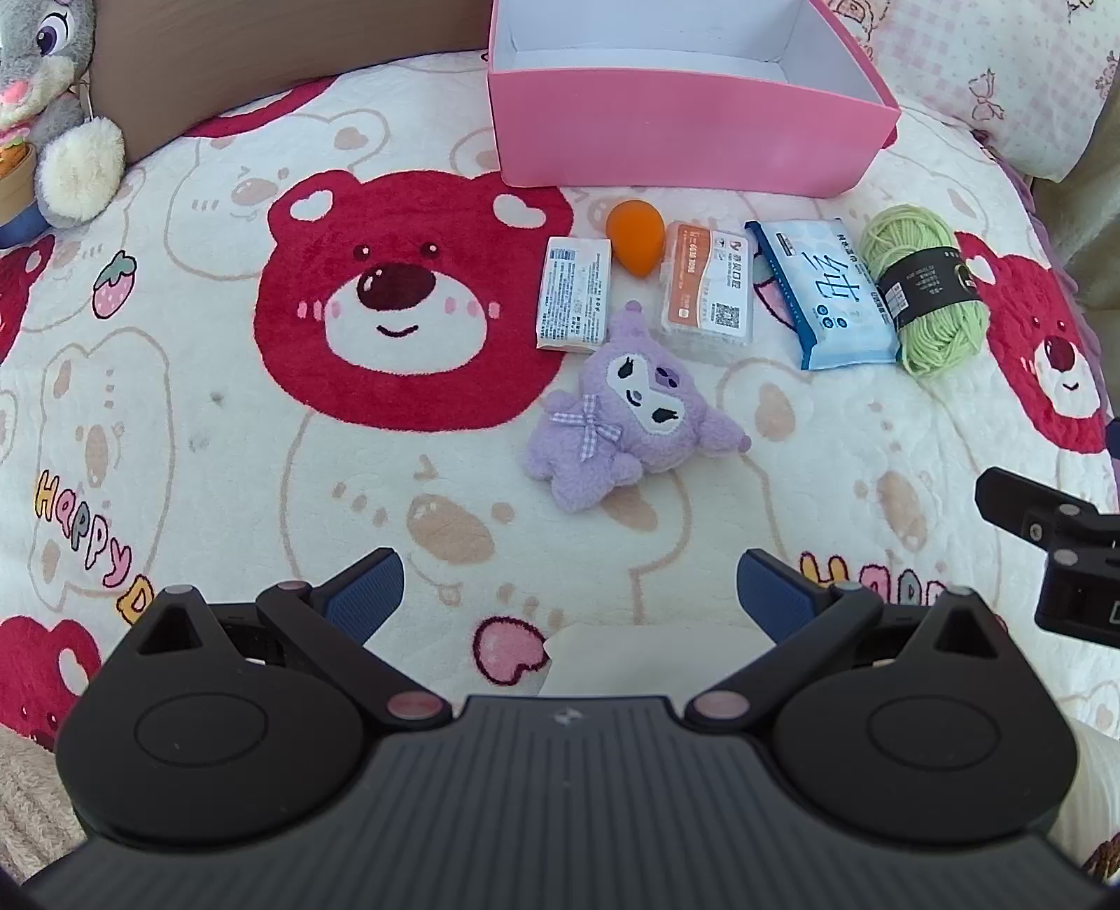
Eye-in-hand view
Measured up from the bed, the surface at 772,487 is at 0.00 m.
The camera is 0.28 m above the bed.
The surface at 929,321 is 0.05 m above the bed.
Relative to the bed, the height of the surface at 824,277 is 0.02 m.
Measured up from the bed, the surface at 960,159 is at 0.02 m.
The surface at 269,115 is 0.02 m above the bed.
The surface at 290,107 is 0.02 m above the bed.
